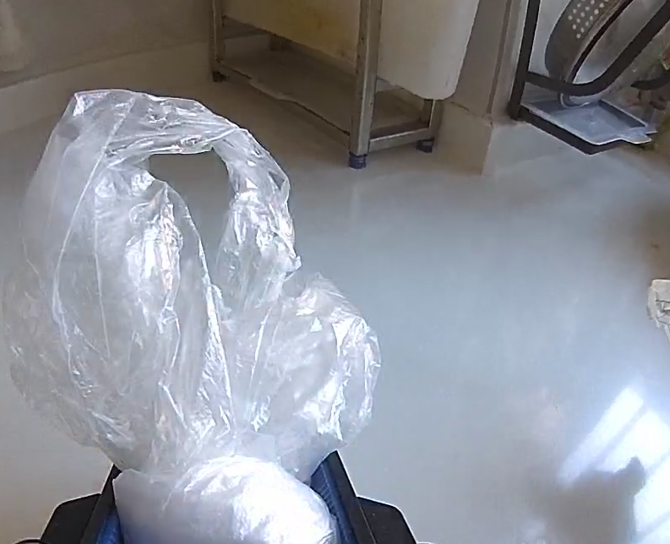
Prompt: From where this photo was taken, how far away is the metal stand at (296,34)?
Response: 36.6 centimeters.

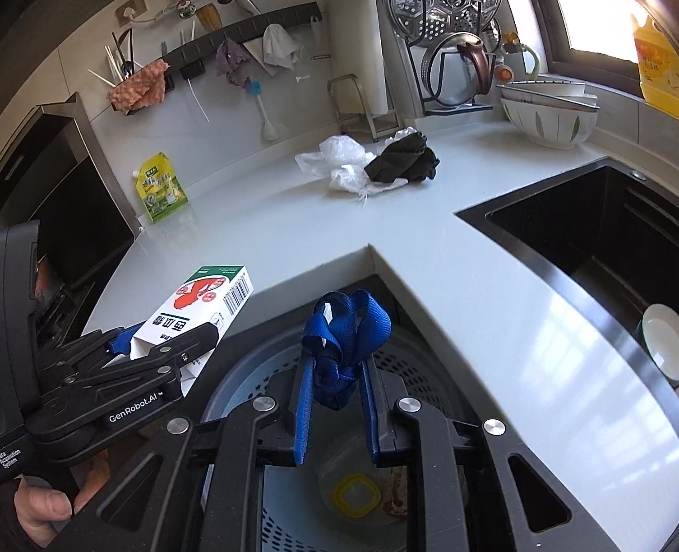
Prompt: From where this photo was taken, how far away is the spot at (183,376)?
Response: 14.4 centimeters.

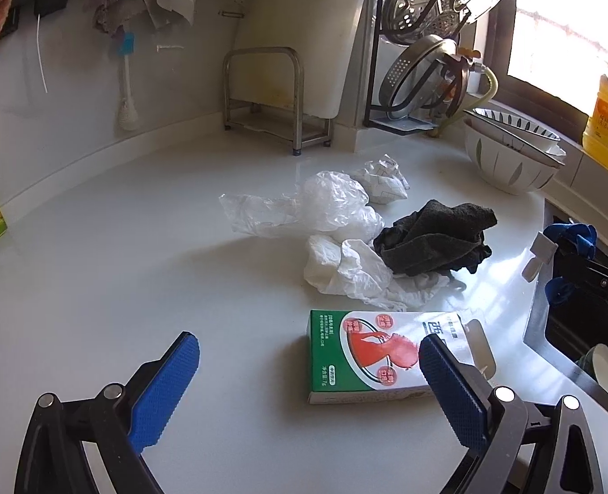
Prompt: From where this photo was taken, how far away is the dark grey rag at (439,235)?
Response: 18.7 centimeters.

